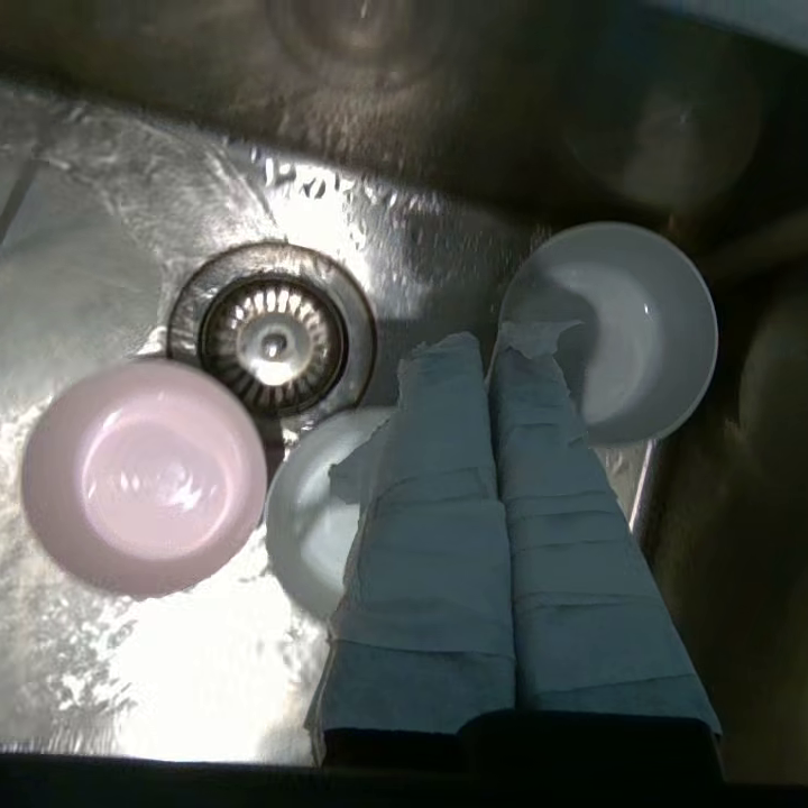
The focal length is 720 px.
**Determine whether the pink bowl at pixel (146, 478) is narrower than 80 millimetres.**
No.

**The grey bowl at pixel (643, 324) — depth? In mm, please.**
429

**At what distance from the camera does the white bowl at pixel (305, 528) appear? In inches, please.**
16.2

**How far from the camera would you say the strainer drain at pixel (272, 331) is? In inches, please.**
16.6

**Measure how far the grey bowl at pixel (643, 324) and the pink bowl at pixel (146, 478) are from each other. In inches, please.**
11.9

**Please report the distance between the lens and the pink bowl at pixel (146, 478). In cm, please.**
40.5

